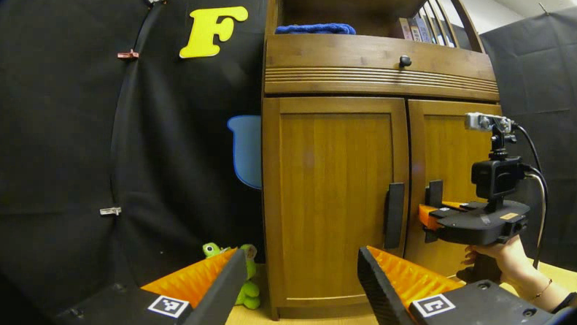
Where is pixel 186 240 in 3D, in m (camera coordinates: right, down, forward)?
(-0.425, 0.377, 0.863)

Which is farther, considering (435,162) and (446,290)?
(435,162)

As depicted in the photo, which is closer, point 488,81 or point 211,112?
point 488,81

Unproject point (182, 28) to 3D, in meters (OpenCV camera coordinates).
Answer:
(-0.497, -0.678, 0.820)

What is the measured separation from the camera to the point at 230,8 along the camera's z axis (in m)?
0.844

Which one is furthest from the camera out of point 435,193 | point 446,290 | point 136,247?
point 136,247

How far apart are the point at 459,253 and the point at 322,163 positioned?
429mm

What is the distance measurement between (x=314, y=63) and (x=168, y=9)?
3.227ft

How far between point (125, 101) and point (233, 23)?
23.71 inches

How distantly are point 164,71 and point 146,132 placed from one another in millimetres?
301

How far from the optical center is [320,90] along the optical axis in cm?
42.0

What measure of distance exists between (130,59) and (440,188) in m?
1.194

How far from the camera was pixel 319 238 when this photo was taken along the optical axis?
43.9 cm

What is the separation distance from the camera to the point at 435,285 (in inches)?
3.21

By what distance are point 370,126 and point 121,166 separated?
89.4cm

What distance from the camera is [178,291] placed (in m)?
0.091

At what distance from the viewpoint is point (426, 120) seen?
40.8cm

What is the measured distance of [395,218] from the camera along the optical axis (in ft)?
1.286

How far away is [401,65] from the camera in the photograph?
0.398m

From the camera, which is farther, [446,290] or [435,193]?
[435,193]

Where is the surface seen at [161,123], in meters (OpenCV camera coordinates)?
(-0.506, -0.162, 0.818)

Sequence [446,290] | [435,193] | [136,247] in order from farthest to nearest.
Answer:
[136,247] > [435,193] > [446,290]

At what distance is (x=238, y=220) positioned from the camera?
88.9cm
